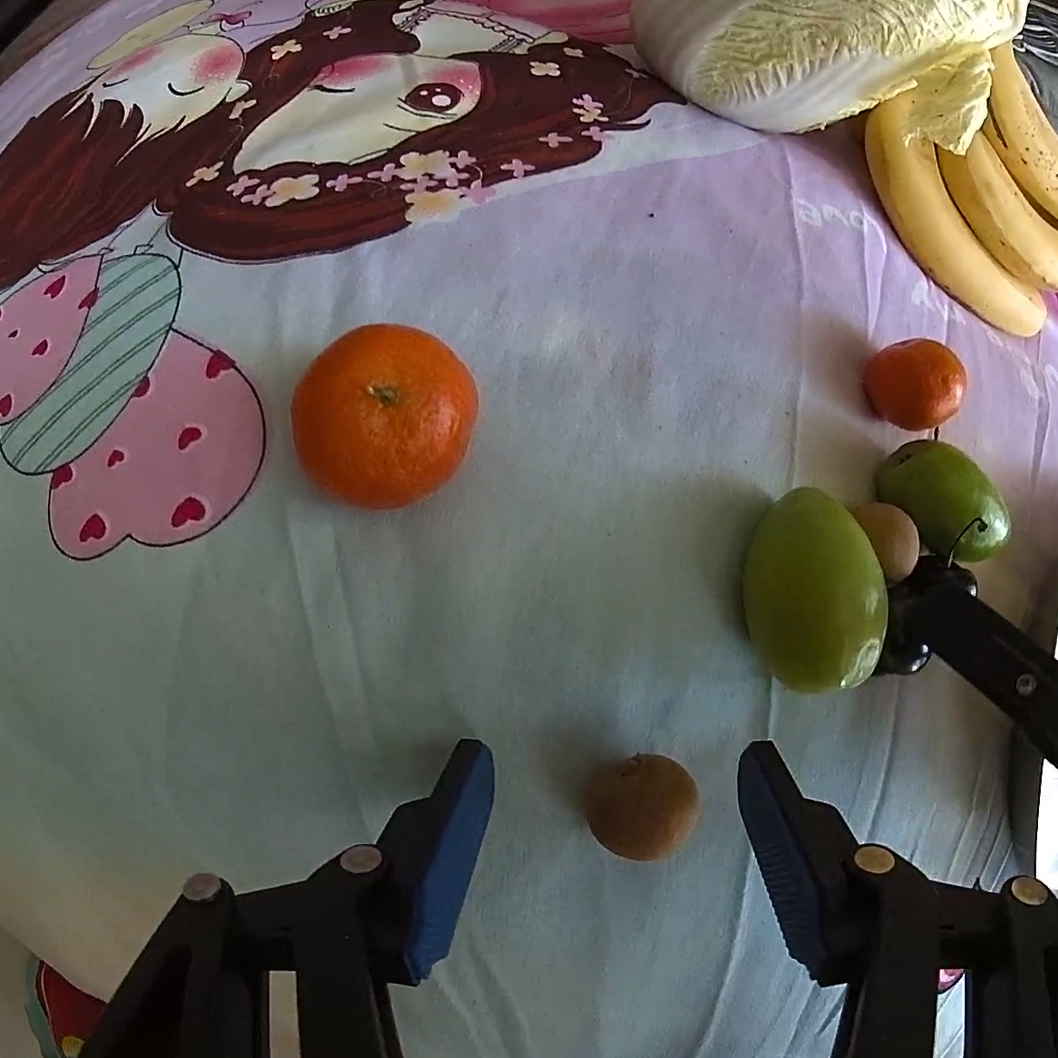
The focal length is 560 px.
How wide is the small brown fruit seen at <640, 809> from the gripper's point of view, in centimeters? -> 2.6 centimeters
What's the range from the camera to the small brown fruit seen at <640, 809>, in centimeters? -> 11.3 centimeters
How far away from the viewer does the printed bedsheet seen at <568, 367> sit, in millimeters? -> 133 millimeters
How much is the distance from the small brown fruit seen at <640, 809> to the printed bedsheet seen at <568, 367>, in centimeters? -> 10.8 centimeters
